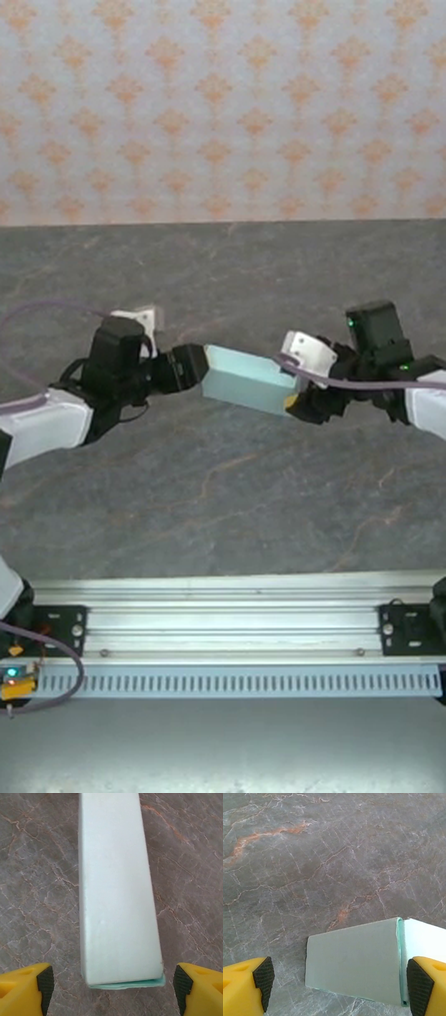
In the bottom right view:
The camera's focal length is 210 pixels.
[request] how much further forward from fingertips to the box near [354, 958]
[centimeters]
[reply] Around 2.6 cm to go.
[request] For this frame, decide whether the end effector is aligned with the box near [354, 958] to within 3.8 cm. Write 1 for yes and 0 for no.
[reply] 1
